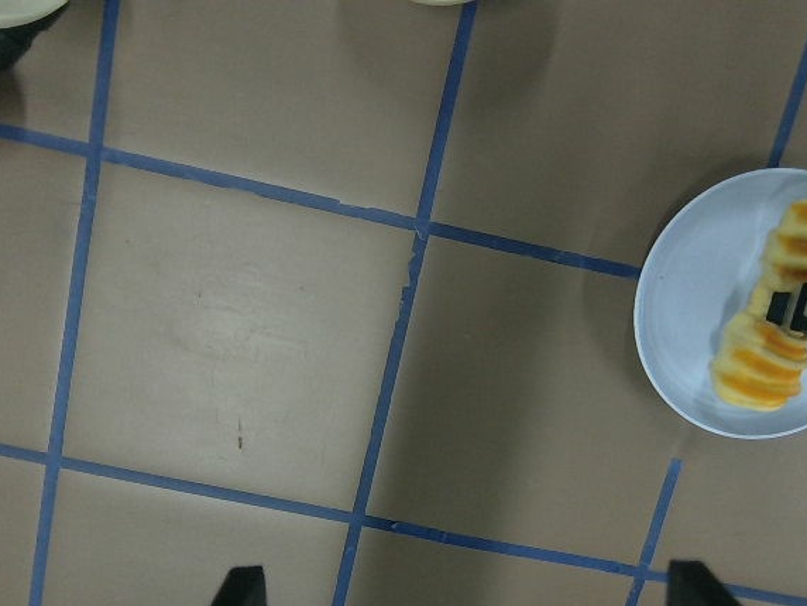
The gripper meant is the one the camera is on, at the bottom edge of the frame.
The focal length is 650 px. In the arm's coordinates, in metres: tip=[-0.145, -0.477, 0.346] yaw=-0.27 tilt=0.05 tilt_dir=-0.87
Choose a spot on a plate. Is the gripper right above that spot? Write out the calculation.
Plate: pixel (700, 271)
Spot straight below the gripper: (413, 354)
Offset right in the image ≈ 0.218 m
Offset up in the image ≈ 0.057 m
Image right, in the arm's axes = (cos(yaw), sin(yaw)) = (cos(-0.27), sin(-0.27)) = (0.964, -0.267)
Image up, in the arm's axes = (-sin(yaw), cos(yaw)) = (0.267, 0.964)
Move = offset right * image right + offset up * image up = 0.218 * (0.964, -0.267) + 0.057 * (0.267, 0.964) = (0.225, -0.003) m
Goal = tip + move = (-0.145, -0.477) + (0.225, -0.003) = (0.080, -0.480) m
Distance to move = sqrt(0.225^2 + (-0.003)^2) = 0.225 m
Lined up (within 0.02 m)? 0.225 >= 0.02, so no
